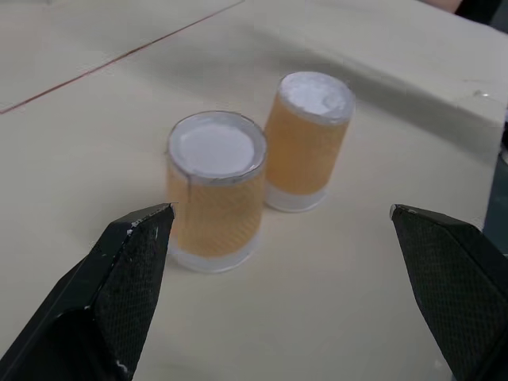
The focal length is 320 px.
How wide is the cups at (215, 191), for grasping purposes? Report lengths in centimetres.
5.4
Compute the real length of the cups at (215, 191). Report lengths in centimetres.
10.4
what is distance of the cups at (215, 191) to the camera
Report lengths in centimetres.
16.2
